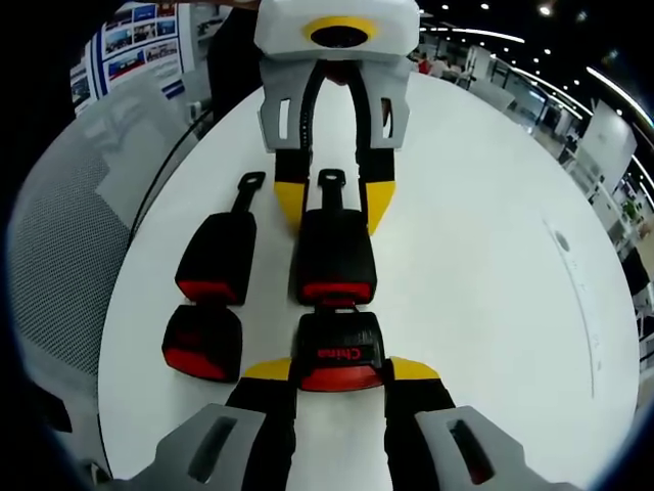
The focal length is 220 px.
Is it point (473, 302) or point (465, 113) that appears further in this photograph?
point (465, 113)

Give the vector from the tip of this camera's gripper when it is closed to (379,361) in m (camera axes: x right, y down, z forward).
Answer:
(0.020, -0.003, -0.021)

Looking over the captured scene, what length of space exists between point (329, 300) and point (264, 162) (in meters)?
0.205

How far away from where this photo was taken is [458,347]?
0.443 feet

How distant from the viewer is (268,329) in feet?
0.459

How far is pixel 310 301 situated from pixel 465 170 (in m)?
0.299

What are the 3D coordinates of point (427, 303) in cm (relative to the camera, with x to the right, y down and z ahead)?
(7.3, 3.9, 15.5)

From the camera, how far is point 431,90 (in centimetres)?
63.6

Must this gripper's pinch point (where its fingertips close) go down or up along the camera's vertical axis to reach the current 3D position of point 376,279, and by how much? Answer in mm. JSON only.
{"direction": "up", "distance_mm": 45}

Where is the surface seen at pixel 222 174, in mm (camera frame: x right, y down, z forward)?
(-143, -101, 239)

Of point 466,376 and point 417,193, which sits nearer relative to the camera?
point 466,376

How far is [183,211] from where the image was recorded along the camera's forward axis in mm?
202

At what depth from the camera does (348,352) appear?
10.6 centimetres

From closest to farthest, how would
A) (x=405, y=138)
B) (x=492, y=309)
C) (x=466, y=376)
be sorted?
(x=466, y=376) < (x=492, y=309) < (x=405, y=138)

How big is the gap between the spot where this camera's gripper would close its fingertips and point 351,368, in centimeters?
2.5

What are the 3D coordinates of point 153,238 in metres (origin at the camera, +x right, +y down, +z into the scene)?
(-0.201, -0.016, 0.180)

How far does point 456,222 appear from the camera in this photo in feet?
0.676

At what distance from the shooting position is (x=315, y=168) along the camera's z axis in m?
0.244

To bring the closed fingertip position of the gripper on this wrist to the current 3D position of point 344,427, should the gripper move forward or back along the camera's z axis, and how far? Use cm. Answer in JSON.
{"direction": "back", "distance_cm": 2.0}

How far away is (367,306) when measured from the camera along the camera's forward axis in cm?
15.3

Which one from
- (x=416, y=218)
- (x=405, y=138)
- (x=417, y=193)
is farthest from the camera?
(x=405, y=138)

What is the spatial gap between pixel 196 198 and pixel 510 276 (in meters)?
0.360

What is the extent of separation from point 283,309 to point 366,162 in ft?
0.390

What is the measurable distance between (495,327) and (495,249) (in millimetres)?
91

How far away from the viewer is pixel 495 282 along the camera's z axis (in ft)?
0.547

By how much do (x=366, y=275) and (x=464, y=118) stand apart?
2.066 feet

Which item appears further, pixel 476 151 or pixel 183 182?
pixel 476 151
